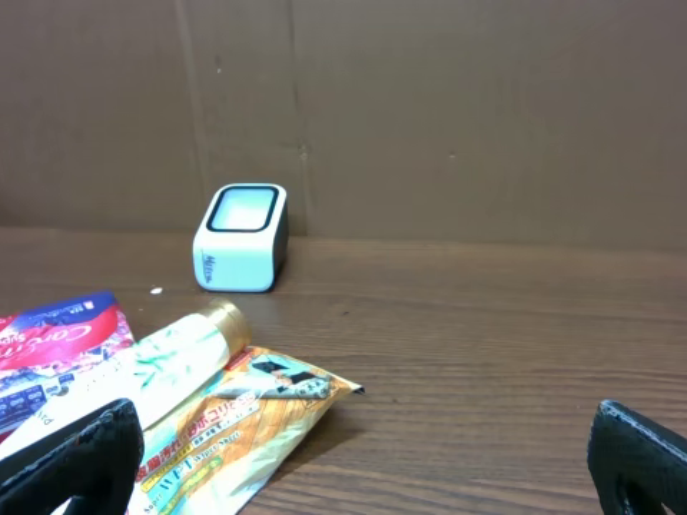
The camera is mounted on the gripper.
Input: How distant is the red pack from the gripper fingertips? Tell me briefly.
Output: approx 33.3 centimeters
